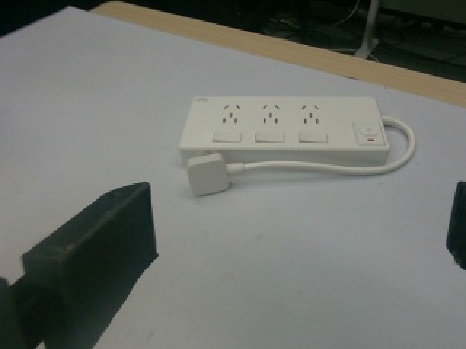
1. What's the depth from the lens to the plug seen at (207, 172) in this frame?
The plug seen at (207, 172) lies at roughly 11.6 inches from the camera.
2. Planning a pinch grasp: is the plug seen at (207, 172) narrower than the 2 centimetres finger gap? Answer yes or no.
no
